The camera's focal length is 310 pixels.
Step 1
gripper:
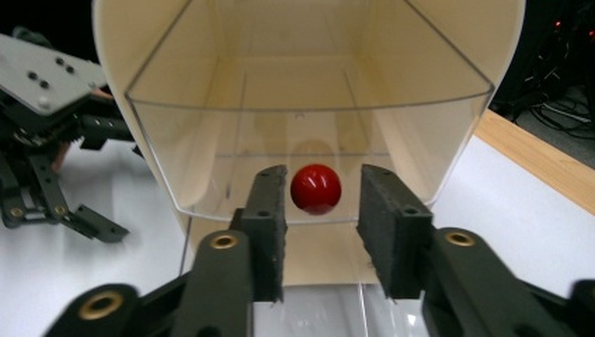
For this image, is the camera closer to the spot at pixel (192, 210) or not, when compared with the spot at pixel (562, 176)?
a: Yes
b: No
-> a: Yes
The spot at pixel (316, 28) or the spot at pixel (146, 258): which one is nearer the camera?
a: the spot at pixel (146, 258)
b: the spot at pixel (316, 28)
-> a: the spot at pixel (146, 258)
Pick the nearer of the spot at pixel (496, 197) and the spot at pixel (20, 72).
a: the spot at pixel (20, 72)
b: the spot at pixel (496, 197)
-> a: the spot at pixel (20, 72)
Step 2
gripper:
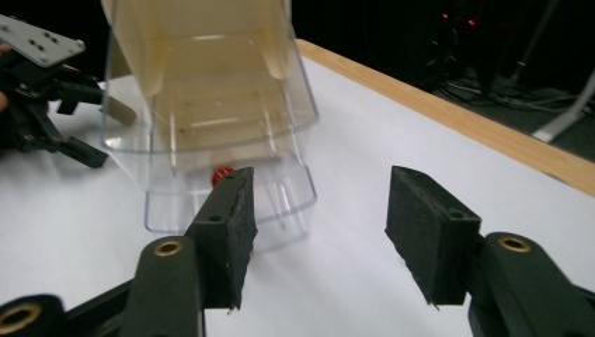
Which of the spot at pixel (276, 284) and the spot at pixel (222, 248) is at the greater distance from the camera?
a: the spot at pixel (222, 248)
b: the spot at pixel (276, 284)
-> b: the spot at pixel (276, 284)
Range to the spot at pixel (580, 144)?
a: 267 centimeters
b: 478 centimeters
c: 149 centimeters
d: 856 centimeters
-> c: 149 centimeters
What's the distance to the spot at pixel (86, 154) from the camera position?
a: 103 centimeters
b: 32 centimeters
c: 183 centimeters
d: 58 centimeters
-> b: 32 centimeters
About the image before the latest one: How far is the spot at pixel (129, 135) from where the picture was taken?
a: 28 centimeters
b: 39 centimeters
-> a: 28 centimeters
